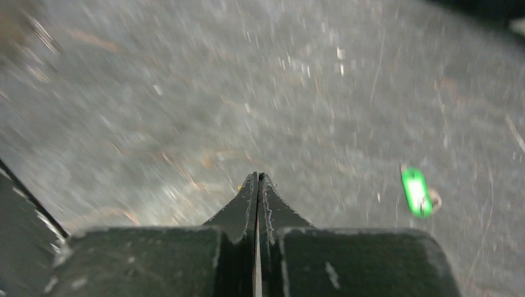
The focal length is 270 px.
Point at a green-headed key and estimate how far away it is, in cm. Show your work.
Location: (416, 192)
Edges: (410, 167), (423, 217)
Span in the image = √((423 − 410)² + (217 − 167)²) = 52 px
True span ≈ 5.2 cm
Depth = focal length × true span ÷ span in the image = 270 × 5.2 ÷ 52 = 27.0 cm
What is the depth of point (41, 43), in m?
0.322
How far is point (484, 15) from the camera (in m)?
0.349
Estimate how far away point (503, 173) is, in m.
0.288
